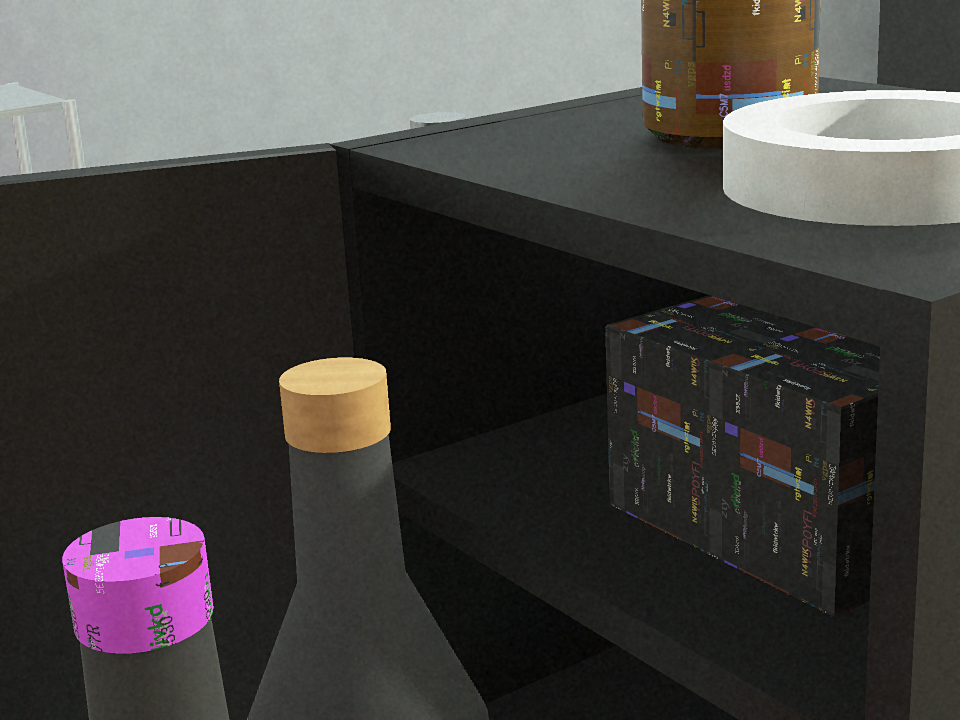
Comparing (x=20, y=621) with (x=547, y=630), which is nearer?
(x=20, y=621)

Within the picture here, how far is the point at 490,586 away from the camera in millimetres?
741

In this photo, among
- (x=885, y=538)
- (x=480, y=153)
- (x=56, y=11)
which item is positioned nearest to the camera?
(x=885, y=538)

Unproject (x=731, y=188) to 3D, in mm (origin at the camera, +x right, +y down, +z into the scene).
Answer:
(88, -60, 509)

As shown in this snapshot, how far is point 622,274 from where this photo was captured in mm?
741

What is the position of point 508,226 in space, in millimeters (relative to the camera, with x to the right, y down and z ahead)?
(11, -50, 546)

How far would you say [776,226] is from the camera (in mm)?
474

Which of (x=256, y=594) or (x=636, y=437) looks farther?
(x=256, y=594)

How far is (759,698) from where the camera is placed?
491 millimetres

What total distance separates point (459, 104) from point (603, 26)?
33.4 centimetres

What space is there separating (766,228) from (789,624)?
0.151 metres

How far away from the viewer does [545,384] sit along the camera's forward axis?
0.729m

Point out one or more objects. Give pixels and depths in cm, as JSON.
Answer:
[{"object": "box", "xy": [749, 443], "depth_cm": 54.5}]

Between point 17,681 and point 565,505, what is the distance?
27.0 centimetres

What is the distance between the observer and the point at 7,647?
0.670 meters

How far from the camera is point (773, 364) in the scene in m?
0.546

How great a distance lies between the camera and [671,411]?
22.79 inches

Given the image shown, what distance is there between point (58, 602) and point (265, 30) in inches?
97.67
